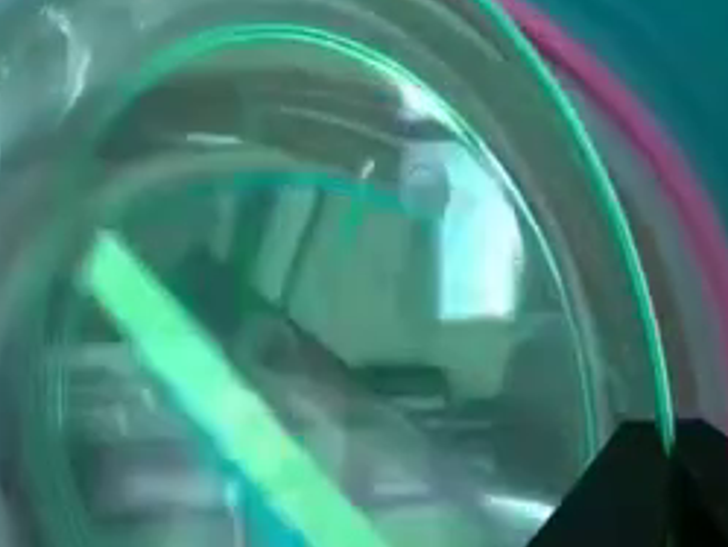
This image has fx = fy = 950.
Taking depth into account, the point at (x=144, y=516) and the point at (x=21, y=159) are 76 mm apart.
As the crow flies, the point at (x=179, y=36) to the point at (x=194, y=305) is 54 mm.
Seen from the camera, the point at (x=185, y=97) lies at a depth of 200 mm.
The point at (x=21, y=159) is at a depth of 210 mm.
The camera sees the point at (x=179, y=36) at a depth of 201 mm.
